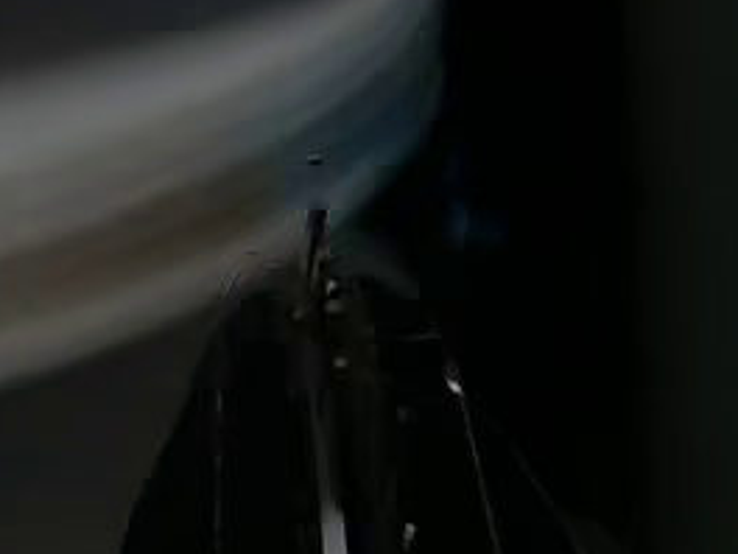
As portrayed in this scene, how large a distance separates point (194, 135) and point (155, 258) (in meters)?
0.02

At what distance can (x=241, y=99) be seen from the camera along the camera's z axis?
0.533ft

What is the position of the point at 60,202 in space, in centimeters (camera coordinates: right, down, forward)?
(-4.0, -1.0, 14.6)

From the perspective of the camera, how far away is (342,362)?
0.09m

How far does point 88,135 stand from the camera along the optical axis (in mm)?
155

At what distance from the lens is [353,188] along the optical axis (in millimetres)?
179

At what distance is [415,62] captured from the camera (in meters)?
0.19

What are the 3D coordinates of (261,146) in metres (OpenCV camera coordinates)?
(-0.015, -0.018, 0.160)

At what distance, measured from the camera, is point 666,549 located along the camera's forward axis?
0.36 m

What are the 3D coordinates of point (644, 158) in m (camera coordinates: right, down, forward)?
(0.067, -0.030, 0.296)

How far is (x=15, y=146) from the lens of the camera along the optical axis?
154 mm

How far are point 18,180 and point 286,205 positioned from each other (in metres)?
0.04

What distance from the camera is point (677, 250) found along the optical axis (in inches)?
11.67

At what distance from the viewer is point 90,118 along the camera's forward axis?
6.26 inches
